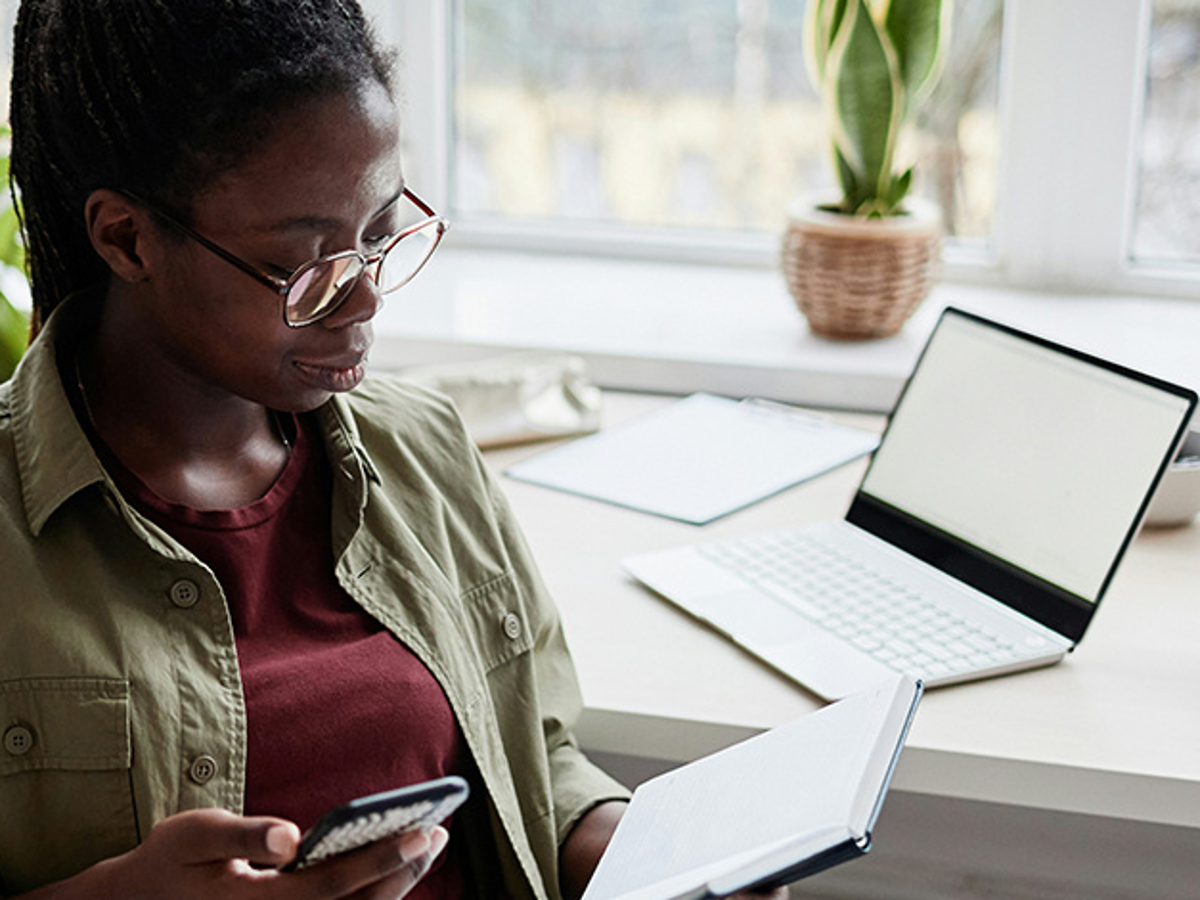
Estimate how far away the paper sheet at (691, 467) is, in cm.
174.7
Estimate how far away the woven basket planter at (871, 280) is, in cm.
195.5
